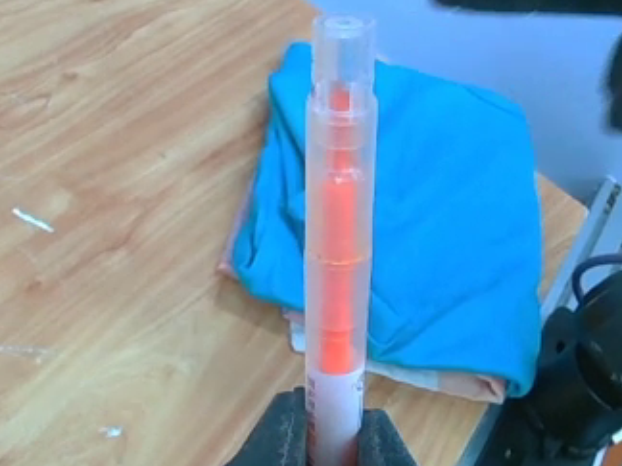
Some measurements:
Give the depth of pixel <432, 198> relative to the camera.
Close to 560 mm.
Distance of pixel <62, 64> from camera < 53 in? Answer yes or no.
yes
